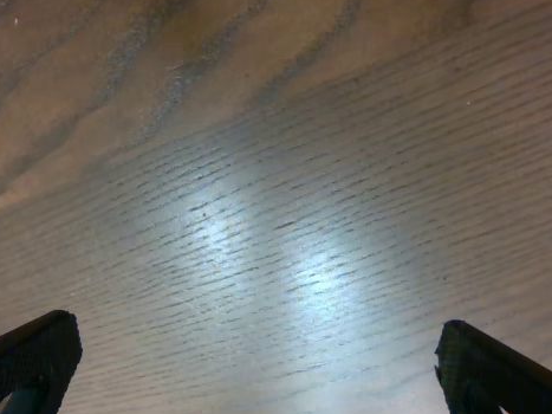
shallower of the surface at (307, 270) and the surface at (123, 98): surface at (123, 98)
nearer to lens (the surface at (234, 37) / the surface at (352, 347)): surface at (234, 37)
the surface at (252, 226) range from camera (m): 0.170
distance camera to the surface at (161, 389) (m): 0.227
